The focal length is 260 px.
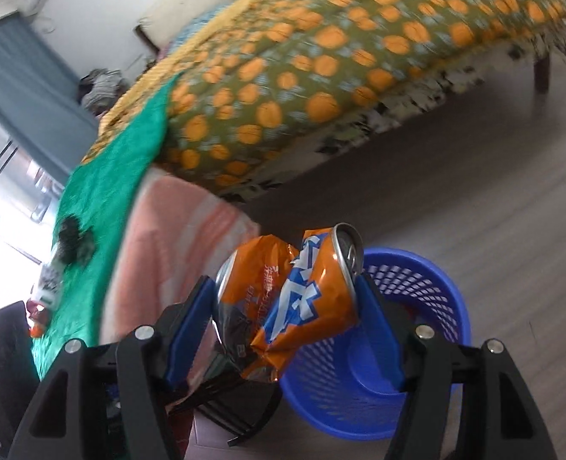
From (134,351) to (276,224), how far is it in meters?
0.746

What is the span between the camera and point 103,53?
5.479ft

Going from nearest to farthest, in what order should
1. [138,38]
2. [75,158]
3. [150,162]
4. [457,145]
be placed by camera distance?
[150,162] < [457,145] < [75,158] < [138,38]

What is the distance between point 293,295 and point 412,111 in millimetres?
570

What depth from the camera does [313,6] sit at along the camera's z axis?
362 mm

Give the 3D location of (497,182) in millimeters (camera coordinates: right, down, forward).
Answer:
(535, -111, 482)

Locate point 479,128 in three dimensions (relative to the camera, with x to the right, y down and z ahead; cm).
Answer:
(57.5, -28.7, 56.0)

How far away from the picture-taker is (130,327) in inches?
8.54

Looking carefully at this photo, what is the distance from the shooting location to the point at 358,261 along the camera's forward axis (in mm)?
117

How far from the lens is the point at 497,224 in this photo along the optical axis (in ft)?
1.473

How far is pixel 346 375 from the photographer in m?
0.450

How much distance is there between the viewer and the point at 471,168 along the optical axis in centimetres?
53.8

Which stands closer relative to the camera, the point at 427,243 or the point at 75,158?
the point at 427,243

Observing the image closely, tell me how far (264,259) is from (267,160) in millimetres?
373

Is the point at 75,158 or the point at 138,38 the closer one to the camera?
the point at 75,158

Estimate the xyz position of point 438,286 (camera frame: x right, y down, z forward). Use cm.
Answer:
(19.8, 7.4, 28.6)

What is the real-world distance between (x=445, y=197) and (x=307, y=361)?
49.5 centimetres

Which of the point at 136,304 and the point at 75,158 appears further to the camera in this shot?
the point at 75,158

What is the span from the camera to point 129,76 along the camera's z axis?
1959 mm

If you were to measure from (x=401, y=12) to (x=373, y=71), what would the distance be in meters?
0.145

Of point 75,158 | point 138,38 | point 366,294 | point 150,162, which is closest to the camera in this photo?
point 366,294

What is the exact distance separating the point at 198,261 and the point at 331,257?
34.0 centimetres

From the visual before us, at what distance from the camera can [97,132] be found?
1664mm
